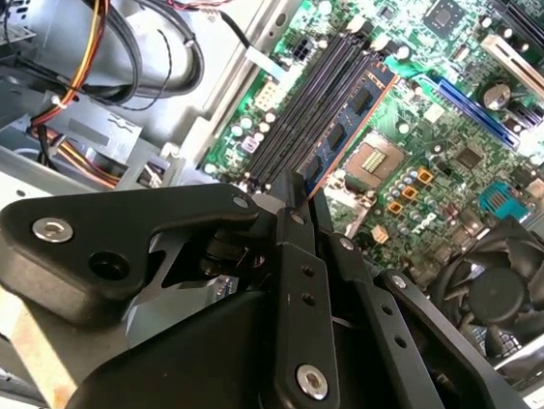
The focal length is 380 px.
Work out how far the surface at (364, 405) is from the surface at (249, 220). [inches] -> About 2.3 in.
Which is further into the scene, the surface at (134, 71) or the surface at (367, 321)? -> It's the surface at (134, 71).
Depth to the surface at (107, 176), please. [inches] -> The depth is 12.1 in.
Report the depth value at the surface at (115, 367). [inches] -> It's roughly 2.3 in from the lens.
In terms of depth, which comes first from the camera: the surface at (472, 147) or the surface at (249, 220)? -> The surface at (249, 220), I think.
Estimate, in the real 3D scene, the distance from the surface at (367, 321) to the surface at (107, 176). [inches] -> approx 10.8 in
